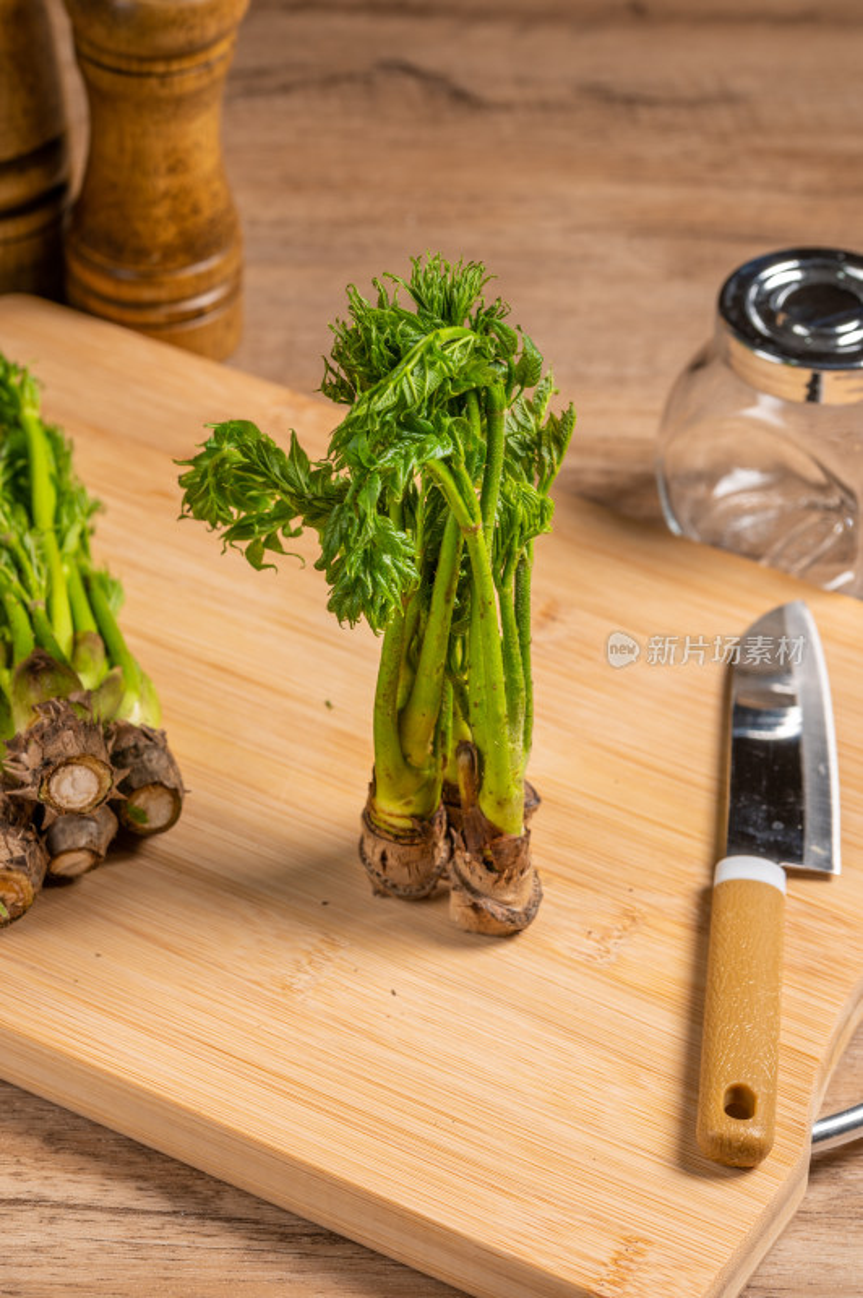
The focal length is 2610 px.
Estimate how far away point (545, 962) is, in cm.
76.5
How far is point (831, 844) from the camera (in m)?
0.789
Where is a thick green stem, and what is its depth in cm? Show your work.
Position in the image: (492, 666)
Edges: (459, 468), (508, 831)
Size in the image = √((508 - 459)² + (831 - 468)²) = 366 px
True size ≈ 10.2 cm
Distance from the camera = focal length × true size / size in the image = 2610 × 10.2 / 366 = 72.7 cm
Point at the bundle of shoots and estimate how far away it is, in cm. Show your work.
Position in the image: (424, 568)
Edges: (390, 276), (467, 928)
Size in the image = √((467 - 390)² + (928 - 276)²) = 657 px
True size ≈ 17.7 cm
Distance from the camera = focal length × true size / size in the image = 2610 × 17.7 / 657 = 70.3 cm
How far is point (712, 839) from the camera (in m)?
0.801
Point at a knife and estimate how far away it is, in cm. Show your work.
Position in the image: (759, 863)
Edges: (730, 1165), (798, 601)
Size in the image = √((798 - 730)² + (1165 - 601)²) = 568 px
True size ≈ 17.2 cm
Distance from the camera = focal length × true size / size in the image = 2610 × 17.2 / 568 = 79.0 cm
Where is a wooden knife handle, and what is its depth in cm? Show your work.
Position in the image: (740, 1013)
Edges: (734, 1165), (750, 857)
Size in the image = √((750 - 734)² + (1165 - 857)²) = 308 px
True size ≈ 8.7 cm
Distance from the camera = focal length × true size / size in the image = 2610 × 8.7 / 308 = 73.7 cm
